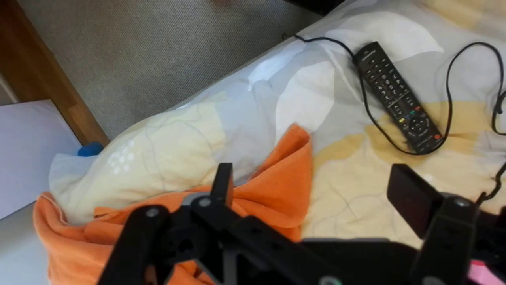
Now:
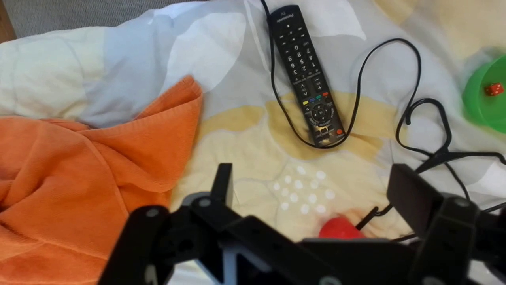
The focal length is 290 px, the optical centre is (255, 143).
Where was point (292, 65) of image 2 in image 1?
[383, 92]
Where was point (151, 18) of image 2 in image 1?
[248, 84]
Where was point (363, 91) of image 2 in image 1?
[453, 96]
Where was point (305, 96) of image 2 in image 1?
[400, 114]
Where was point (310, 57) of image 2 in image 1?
[398, 81]
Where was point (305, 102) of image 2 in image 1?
[401, 119]
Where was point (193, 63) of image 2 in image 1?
[296, 113]
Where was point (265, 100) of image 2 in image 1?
[364, 126]
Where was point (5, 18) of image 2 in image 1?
[78, 99]
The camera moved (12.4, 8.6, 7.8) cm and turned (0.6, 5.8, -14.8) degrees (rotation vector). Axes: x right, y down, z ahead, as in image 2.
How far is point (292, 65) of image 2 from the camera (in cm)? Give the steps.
Same point in image 1: (383, 92)
Lens distortion: small
Corrected for the turn = (383, 92) rotated by (-0.6, -5.8, 14.8) degrees = (357, 126)
Parallax in x = 357 − 292 = 65 px
Pixels from centre = 357 − 255 = 102 px
Depth = (focal length × move right − pixels from centre × move ahead) ÷ parallax = (290 × 12.4 − 102 × 7.8) ÷ 65 = (3596 − 795.6) ÷ 65 = 2800.4 ÷ 65 = 43.1 cm
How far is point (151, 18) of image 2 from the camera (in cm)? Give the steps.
Same point in image 1: (248, 84)
Lens distortion: small
Corrected for the turn = (248, 84) rotated by (-0.6, -5.8, 14.8) degrees = (234, 83)
Parallax in x = 234 − 151 = 83 px
Pixels from centre = 234 − 255 = -21 px
Depth = (focal length × move right − pixels from centre × move ahead) ÷ parallax = (290 × 12.4 − (-21) × 7.8) ÷ 83 = (3596 − (-163.8)) ÷ 83 = 3759.8 ÷ 83 = 45.3 cm
